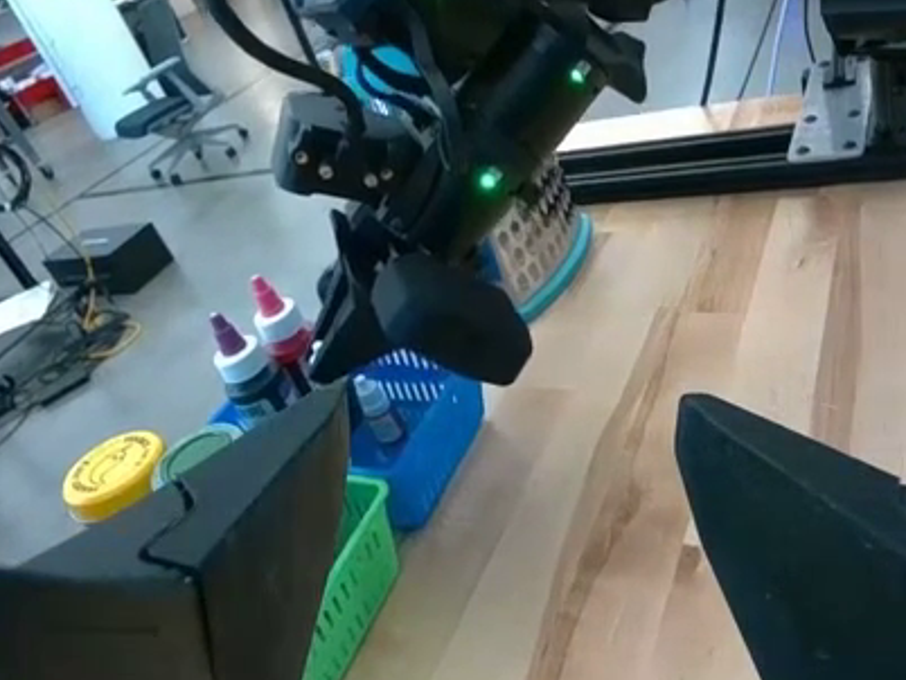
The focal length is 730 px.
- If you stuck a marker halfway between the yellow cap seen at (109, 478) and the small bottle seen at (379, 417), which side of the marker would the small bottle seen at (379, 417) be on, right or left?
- Right
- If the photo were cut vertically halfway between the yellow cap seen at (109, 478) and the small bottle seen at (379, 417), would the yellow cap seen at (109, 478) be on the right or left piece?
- Left
